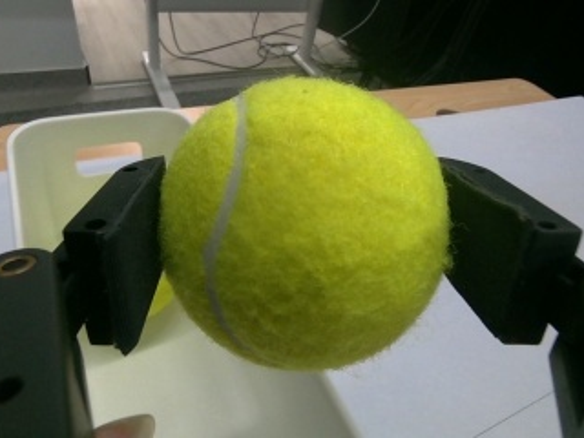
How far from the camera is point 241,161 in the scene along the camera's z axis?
74mm

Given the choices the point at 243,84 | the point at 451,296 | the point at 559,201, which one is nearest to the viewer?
the point at 451,296

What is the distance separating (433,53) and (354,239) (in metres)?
1.836

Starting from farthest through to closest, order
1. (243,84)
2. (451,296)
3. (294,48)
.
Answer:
(294,48)
(243,84)
(451,296)

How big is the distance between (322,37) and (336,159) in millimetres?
2450

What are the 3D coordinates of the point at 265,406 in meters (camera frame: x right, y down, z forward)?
(-0.014, 0.098, 0.207)

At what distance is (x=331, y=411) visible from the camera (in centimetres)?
14.2

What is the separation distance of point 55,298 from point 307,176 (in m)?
0.046

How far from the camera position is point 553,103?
0.609m

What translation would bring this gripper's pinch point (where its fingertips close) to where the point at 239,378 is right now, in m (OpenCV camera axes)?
(-0.030, 0.096, 0.118)

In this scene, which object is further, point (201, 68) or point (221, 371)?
point (201, 68)

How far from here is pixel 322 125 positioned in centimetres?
7.5

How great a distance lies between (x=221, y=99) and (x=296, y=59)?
22.84 inches

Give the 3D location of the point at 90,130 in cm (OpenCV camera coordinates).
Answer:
(-12.3, -5.4, 23.4)

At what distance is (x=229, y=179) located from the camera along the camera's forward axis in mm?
75

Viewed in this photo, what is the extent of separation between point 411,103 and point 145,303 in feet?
1.830

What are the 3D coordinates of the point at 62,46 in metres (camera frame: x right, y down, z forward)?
(-0.873, -0.657, 1.459)

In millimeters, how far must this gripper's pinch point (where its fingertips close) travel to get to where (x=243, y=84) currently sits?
1886

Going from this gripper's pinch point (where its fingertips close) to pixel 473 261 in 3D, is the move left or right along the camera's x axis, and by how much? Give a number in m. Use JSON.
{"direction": "right", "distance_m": 0.042}

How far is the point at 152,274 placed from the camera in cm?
9.1

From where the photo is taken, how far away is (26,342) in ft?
0.175

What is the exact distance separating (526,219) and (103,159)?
0.340m

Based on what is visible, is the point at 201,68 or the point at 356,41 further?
the point at 356,41

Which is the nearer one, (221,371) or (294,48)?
(221,371)

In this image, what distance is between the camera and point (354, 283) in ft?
0.238

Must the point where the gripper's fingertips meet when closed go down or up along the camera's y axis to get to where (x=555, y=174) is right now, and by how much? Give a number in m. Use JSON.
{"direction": "up", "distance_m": 0.046}

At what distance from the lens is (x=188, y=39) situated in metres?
2.093
